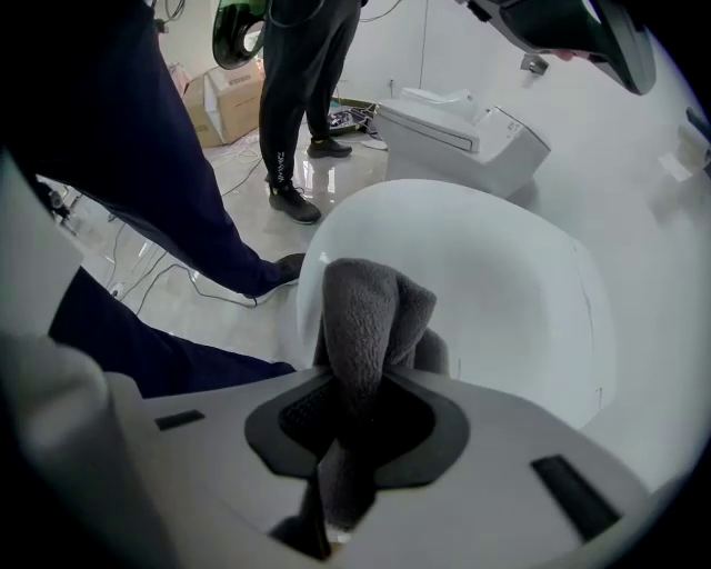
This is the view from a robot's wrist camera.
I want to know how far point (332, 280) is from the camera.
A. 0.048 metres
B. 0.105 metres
B
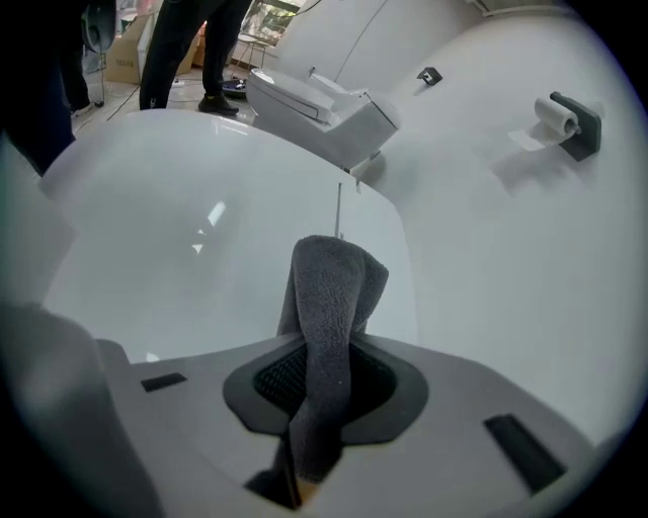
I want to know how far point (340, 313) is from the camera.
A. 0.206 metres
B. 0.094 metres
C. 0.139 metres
B
